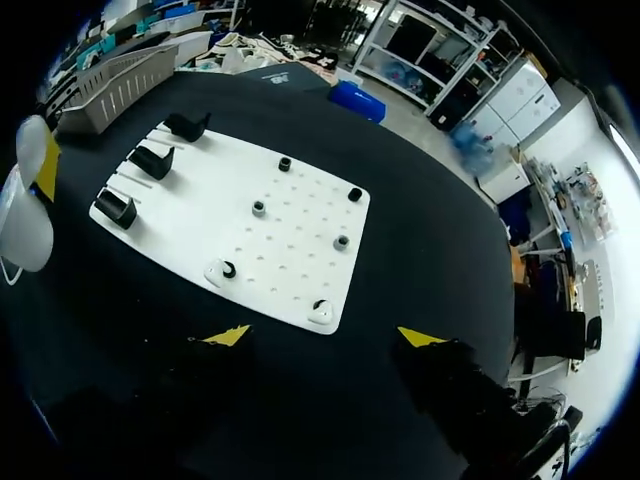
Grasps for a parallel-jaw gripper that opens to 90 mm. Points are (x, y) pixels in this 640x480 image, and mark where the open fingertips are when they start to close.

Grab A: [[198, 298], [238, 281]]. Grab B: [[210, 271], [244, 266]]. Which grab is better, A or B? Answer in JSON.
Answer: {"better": "B", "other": "slips"}

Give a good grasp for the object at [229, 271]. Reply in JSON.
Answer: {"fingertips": [[217, 288], [233, 252]]}

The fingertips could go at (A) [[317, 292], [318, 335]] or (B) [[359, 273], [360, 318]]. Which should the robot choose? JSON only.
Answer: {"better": "A", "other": "misses"}

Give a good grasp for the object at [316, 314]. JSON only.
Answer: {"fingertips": [[314, 289], [325, 338]]}

